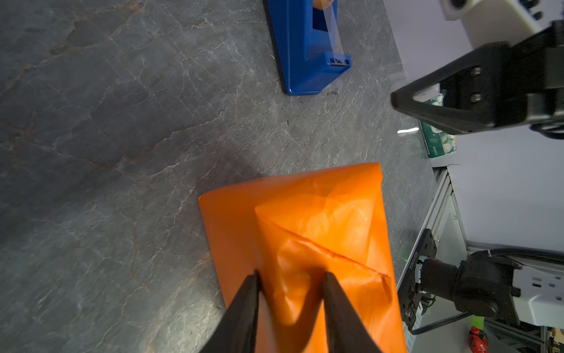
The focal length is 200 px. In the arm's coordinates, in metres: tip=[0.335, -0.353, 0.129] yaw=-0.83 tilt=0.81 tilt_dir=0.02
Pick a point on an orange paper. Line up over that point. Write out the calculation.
Orange paper: at (300, 226)
Where the gripper would land: (283, 288)
Gap right in the image ≈ -0.003 m
Gap up in the image ≈ 0.030 m
Image right, in the arm's axes = (cos(yaw), sin(yaw)) = (cos(-0.83), sin(-0.83)) = (0.675, -0.738)
Image up, in the arm's axes = (-sin(yaw), cos(yaw)) = (0.738, 0.675)
Move = gap right · image right + gap up · image up = -0.003 · (0.675, -0.738) + 0.030 · (0.738, 0.675) = (0.020, 0.022) m
New position = tip + move = (0.335, -0.353) + (0.020, 0.022) = (0.355, -0.331) m
Length of the move = √(0.020² + 0.022²) = 0.030 m
Lined up to begin with (within 0.02 m)? 0.030 ≥ 0.02, so no
